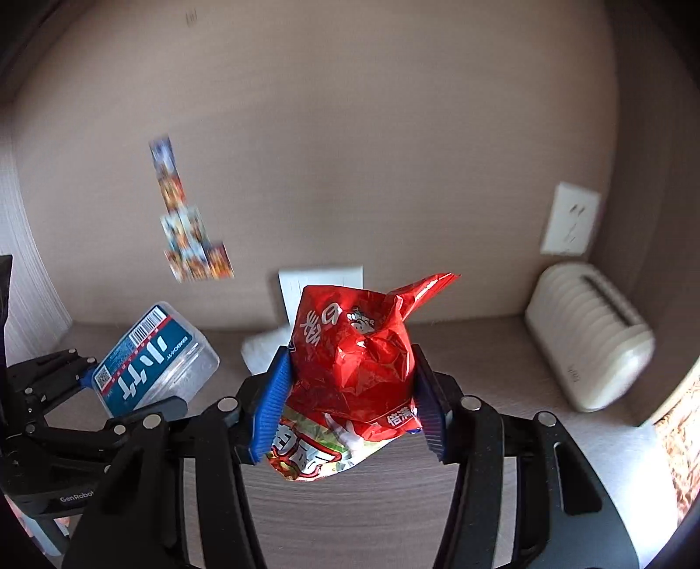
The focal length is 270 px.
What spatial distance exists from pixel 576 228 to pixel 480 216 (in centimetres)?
14.7

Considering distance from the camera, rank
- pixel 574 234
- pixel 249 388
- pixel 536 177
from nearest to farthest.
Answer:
pixel 249 388 → pixel 536 177 → pixel 574 234

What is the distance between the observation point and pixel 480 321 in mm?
314

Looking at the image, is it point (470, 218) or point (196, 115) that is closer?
point (196, 115)

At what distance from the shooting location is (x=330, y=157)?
0.21 metres

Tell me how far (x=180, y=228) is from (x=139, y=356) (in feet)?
0.54

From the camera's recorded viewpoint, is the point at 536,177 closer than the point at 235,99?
No

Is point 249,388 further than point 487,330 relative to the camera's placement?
No

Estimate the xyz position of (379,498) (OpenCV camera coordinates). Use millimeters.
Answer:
(23, 165, 161)

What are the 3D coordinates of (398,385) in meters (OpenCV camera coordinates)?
(0.019, 0.038, 0.098)

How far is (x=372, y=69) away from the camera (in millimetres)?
162

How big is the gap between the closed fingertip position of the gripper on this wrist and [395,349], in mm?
38

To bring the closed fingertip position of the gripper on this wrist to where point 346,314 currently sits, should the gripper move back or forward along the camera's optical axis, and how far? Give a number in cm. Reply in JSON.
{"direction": "back", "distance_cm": 2.4}

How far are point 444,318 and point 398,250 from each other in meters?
0.12

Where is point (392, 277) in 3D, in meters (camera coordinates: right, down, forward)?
(0.045, -0.011, 0.280)

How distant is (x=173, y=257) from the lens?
259mm

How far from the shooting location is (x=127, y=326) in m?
0.33

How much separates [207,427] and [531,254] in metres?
0.33

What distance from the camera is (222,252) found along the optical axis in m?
0.26

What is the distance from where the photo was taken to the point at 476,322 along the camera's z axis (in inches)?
12.31

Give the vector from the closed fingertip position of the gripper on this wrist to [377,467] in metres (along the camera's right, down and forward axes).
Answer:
(0.022, 0.111, 0.055)

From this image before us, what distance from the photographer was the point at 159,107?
6.35 inches

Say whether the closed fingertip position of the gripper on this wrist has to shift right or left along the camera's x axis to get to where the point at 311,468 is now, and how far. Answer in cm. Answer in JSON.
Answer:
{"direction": "left", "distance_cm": 1.8}

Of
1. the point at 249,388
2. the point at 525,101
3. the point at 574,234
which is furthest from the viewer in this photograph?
the point at 574,234

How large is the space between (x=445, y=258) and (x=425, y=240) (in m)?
0.03

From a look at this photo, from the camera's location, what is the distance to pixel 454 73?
0.521 feet

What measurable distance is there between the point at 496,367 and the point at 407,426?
0.21 m
